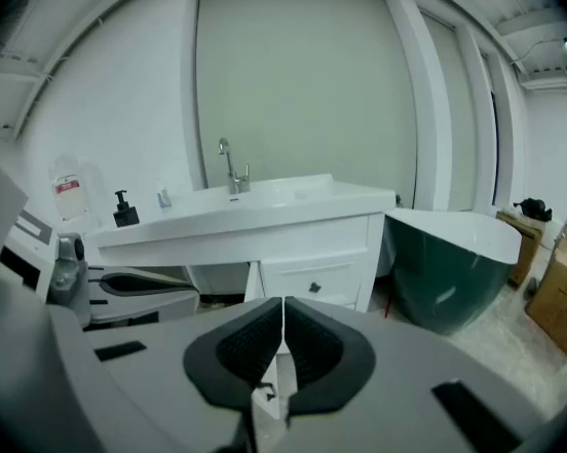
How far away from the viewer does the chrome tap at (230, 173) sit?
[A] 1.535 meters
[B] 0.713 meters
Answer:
[B]
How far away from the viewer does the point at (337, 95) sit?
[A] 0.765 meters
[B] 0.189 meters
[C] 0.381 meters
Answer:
[A]
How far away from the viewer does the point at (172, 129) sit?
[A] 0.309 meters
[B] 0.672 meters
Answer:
[B]
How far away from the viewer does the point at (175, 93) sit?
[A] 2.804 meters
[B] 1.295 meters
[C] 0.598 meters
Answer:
[C]
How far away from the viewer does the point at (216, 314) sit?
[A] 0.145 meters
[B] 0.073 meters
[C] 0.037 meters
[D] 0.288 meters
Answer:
[B]
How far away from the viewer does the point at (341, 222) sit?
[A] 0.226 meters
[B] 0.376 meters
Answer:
[B]
